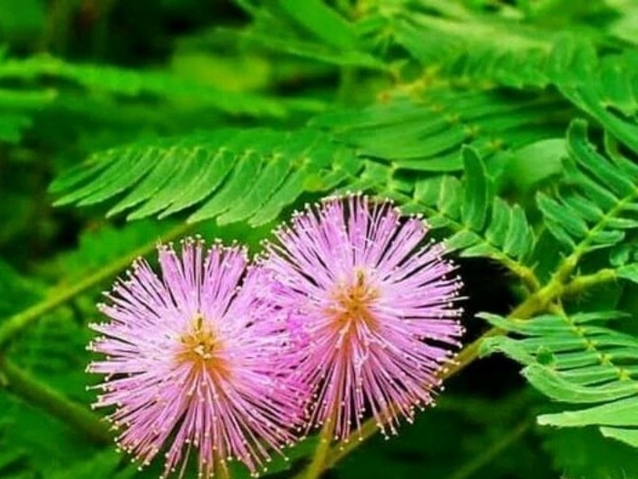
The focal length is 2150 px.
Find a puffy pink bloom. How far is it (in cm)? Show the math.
Pixel: (366, 310)
Endpoints: (339, 198), (393, 430)
Span in the image = √((393 - 339)² + (430 - 198)²) = 238 px
Real span ≈ 2.1 cm
Depth = focal length × real span / span in the image = 2150 × 2.1 / 238 = 19.0 cm
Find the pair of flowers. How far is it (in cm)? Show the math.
Pixel: (278, 337)
Endpoints: (97, 397), (458, 280)
Span in the image = √((458 - 97)² + (397 - 280)²) = 379 px
Real span ≈ 3.4 cm
Depth = focal length × real span / span in the image = 2150 × 3.4 / 379 = 19.3 cm
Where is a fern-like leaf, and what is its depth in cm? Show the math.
Pixel: (210, 175)
Endpoints: (52, 188), (358, 164)
Span in the image = √((358 - 52)² + (188 - 164)²) = 307 px
Real span ≈ 3.2 cm
Depth = focal length × real span / span in the image = 2150 × 3.2 / 307 = 22.4 cm
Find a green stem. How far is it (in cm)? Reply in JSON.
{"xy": [72, 292], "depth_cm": 24.5}
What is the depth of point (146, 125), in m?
0.308
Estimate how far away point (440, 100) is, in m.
0.247
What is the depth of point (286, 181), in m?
0.222
